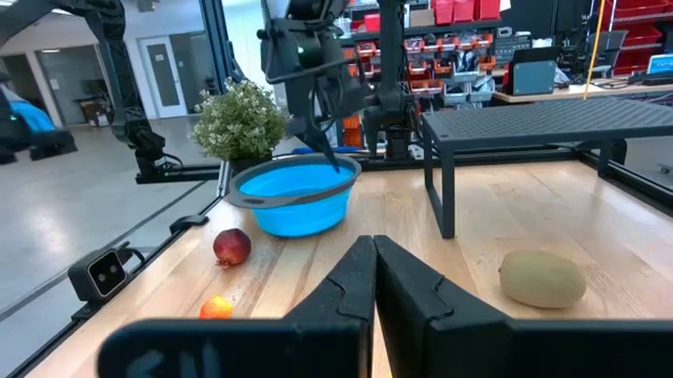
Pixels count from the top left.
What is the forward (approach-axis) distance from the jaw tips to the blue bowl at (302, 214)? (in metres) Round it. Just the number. 0.32
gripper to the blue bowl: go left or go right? left
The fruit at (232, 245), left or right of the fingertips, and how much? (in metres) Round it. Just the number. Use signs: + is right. -0.14
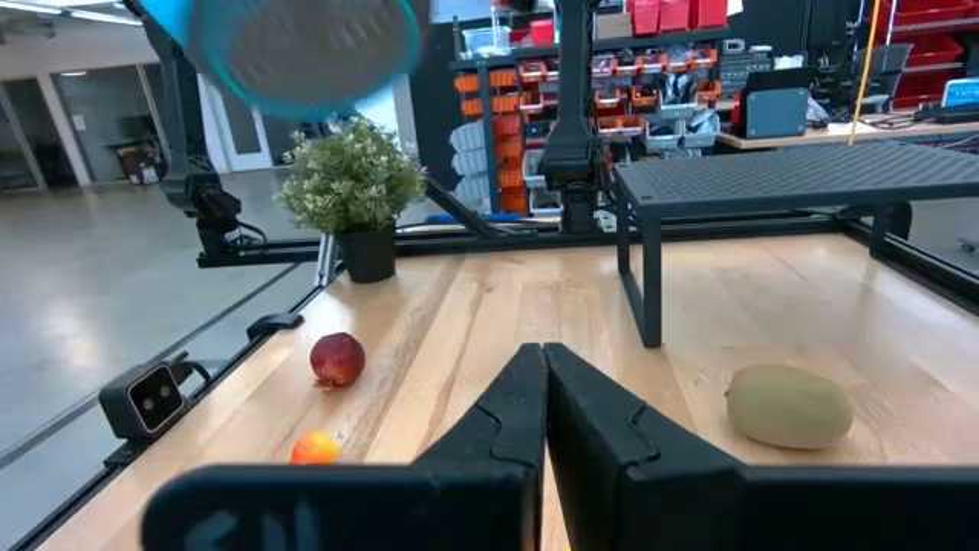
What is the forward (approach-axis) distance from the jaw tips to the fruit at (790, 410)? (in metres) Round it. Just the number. 0.16
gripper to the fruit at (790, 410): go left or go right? right
